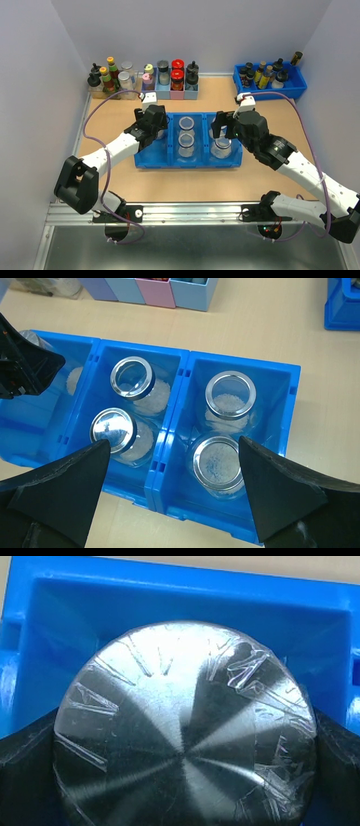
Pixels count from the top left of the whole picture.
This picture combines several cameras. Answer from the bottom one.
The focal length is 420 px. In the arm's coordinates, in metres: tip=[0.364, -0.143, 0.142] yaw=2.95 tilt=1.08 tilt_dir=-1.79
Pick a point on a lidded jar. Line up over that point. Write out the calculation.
Lidded jar: at (185, 758)
Where the gripper would land: (189, 707)
Error right in the image: about -0.002 m
Error up in the image: about -0.016 m
Image right, in the arm's axes = (cos(yaw), sin(yaw)) = (cos(2.95), sin(2.95)) = (-0.982, 0.190)
Image up, in the arm's axes = (-sin(yaw), cos(yaw)) = (-0.190, -0.982)
Move = error right * image right + error up * image up = -0.002 * (-0.982, 0.190) + (-0.016) * (-0.190, -0.982) = (0.005, 0.015) m
New position = tip + move = (0.364, -0.143) + (0.005, 0.015) = (0.369, -0.128) m
Distance to move = sqrt(0.005^2 + 0.015^2) = 0.016 m
Lined up to begin with (within 0.02 m)? 0.016 < 0.02, so yes
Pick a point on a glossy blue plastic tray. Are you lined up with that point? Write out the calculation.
Glossy blue plastic tray: at (182, 582)
Where the gripper would land: (189, 707)
Error right in the image: about -0.003 m
Error up in the image: about 0.052 m
Image right, in the arm's axes = (cos(yaw), sin(yaw)) = (cos(2.95), sin(2.95)) = (-0.982, 0.190)
Image up, in the arm's axes = (-sin(yaw), cos(yaw)) = (-0.190, -0.982)
Move = error right * image right + error up * image up = -0.003 * (-0.982, 0.190) + 0.052 * (-0.190, -0.982) = (-0.007, -0.052) m
New position = tip + move = (0.364, -0.143) + (-0.007, -0.052) = (0.357, -0.195) m
Distance to move = sqrt((-0.007)^2 + (-0.052)^2) = 0.052 m
Lined up (within 0.02 m)? 0.052 >= 0.02, so no
